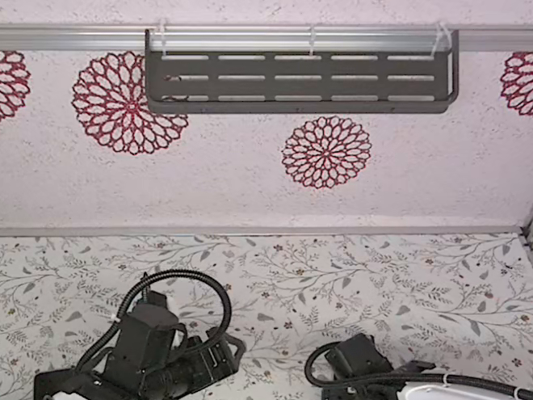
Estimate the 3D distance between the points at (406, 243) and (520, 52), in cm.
39.6
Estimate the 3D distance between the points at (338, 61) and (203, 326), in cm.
50.3
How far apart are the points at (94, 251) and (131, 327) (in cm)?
58.1
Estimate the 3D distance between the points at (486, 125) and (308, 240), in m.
0.390
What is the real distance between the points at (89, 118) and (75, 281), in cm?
30.6
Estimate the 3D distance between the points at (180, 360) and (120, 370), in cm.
10.8
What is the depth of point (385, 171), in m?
1.187
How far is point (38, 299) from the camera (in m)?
1.129
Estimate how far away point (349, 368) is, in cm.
79.1
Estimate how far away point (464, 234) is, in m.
1.246
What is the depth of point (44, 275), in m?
1.170
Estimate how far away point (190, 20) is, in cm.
93.3
